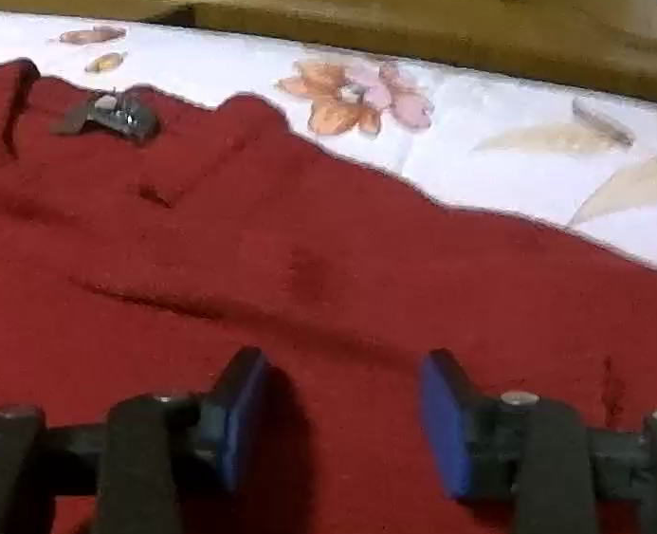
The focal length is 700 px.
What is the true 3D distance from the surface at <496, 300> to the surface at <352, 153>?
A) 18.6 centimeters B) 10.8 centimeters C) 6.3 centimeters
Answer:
B)
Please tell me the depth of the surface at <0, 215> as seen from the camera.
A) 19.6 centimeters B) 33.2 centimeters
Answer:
A)
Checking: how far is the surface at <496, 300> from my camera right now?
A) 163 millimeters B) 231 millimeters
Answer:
A)
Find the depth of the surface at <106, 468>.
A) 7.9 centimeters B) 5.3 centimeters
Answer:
A)
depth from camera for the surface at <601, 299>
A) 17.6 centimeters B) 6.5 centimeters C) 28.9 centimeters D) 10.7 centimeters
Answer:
A)
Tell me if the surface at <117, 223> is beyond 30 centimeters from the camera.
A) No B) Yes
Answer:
A)
